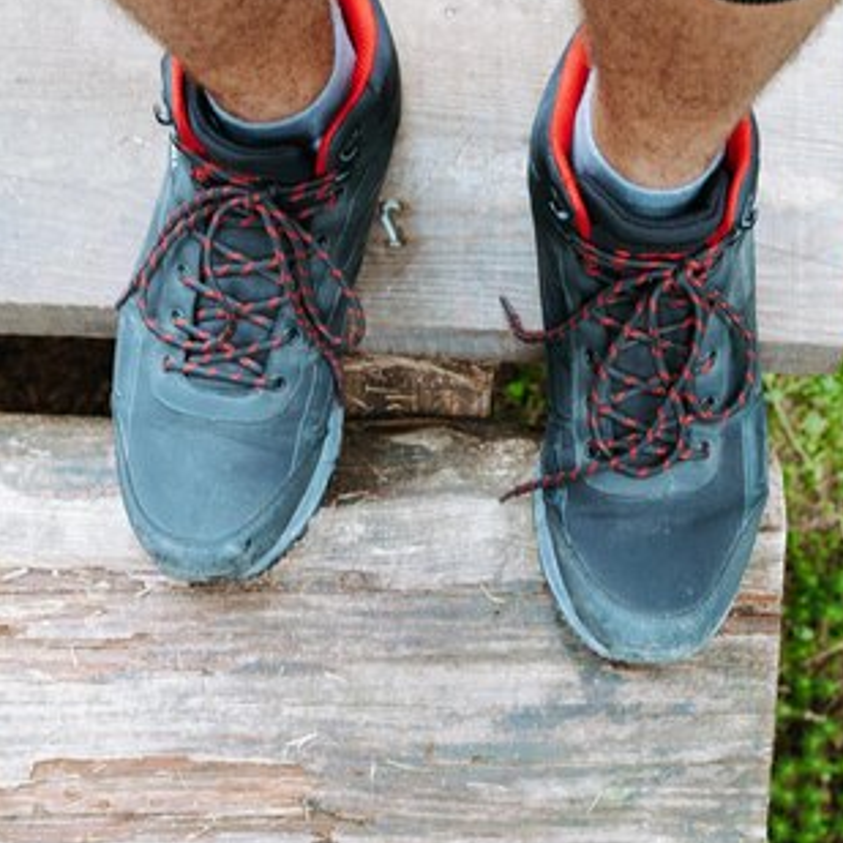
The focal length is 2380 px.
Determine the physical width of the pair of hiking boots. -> 0.311 m
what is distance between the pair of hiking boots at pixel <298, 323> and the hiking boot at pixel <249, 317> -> 0.024 m
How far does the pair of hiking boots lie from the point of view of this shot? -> 1.148 m
